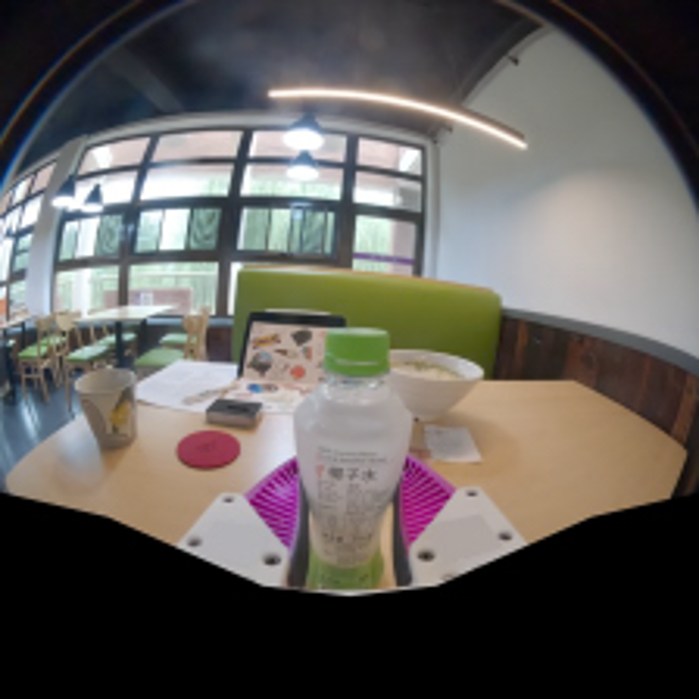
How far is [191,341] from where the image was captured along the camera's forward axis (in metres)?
1.71

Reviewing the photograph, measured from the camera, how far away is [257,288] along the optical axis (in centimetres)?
116.6

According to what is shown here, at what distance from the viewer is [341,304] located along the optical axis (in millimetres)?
1210

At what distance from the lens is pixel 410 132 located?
2.47 m

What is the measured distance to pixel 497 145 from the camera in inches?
54.73

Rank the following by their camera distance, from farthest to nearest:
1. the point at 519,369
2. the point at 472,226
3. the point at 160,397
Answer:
the point at 472,226 > the point at 519,369 > the point at 160,397

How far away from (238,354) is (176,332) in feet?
6.41

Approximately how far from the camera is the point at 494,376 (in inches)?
53.08

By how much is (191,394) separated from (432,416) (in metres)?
0.46

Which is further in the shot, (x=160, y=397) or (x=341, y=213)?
(x=341, y=213)

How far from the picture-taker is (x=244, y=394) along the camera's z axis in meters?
0.51

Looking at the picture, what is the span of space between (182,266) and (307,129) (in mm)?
2164

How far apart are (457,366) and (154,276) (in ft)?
11.29

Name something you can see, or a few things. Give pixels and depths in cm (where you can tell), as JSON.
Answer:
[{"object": "red round coaster", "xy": [210, 450], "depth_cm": 30.6}, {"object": "wooden table", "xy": [578, 444]}, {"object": "clear plastic water bottle", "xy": [351, 438]}, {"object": "white bowl", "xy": [438, 382], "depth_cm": 38.7}, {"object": "small cup", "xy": [110, 407]}]

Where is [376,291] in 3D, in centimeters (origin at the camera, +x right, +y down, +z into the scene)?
(11.8, -25.7, 121.8)

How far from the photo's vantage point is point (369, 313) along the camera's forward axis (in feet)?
4.04

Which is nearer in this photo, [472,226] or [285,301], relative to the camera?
[285,301]

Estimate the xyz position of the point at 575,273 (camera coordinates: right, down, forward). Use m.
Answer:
(1.100, -0.368, 0.936)
